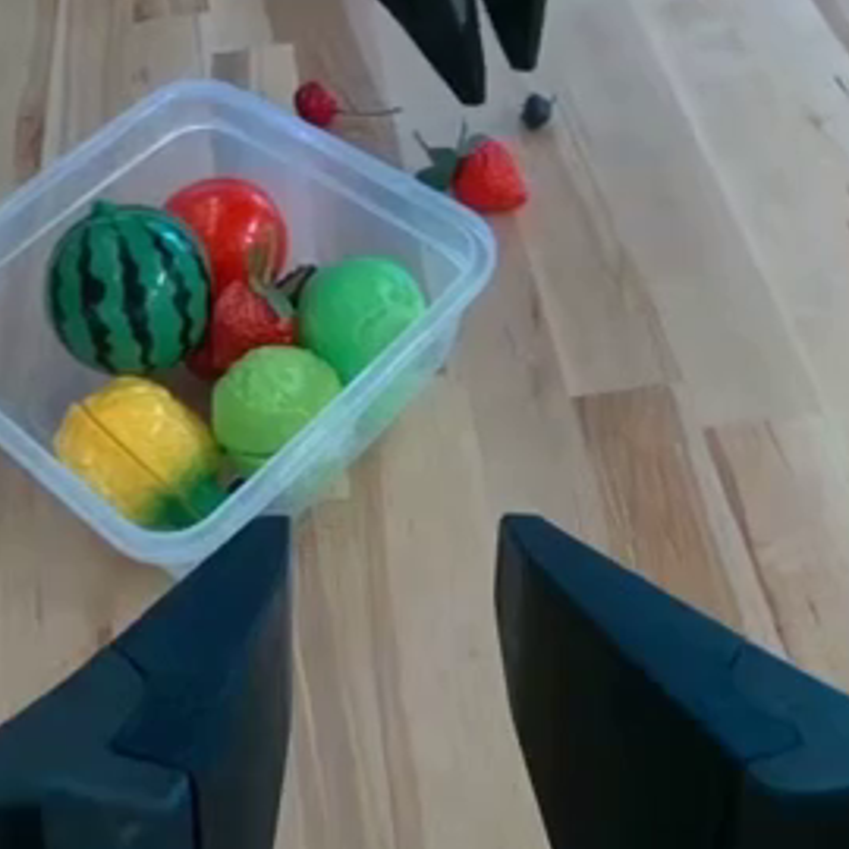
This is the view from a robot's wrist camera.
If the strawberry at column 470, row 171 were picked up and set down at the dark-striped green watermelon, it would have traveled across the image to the left.
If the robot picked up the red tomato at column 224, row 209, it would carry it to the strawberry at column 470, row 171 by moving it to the right in the frame.
